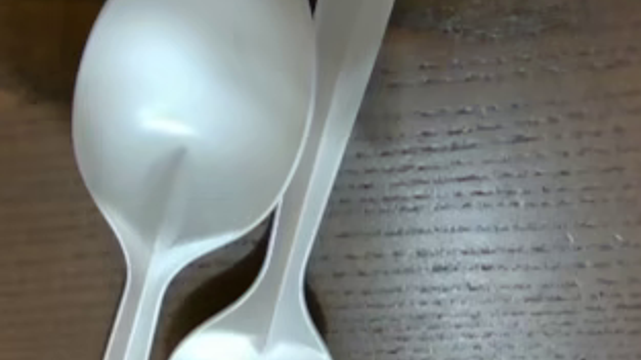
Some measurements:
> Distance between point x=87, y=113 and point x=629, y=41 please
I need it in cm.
Approx. 9 centimetres
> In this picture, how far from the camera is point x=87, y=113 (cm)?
Approx. 10 centimetres
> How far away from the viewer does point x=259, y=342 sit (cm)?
Approx. 13 centimetres
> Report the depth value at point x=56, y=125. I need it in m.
Approx. 0.11 metres
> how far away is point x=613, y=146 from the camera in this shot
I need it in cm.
Approx. 12 centimetres
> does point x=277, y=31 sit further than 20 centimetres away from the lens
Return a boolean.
False
